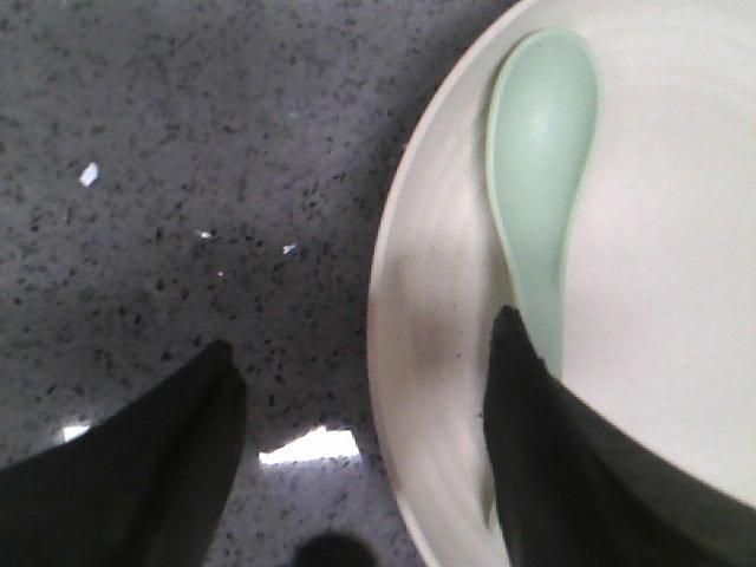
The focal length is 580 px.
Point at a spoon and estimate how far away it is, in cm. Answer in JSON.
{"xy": [543, 155], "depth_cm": 17.6}
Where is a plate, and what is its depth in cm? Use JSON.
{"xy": [408, 307], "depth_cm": 16.7}
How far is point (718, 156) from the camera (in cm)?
20.7
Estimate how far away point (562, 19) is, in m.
0.176
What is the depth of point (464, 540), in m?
0.166
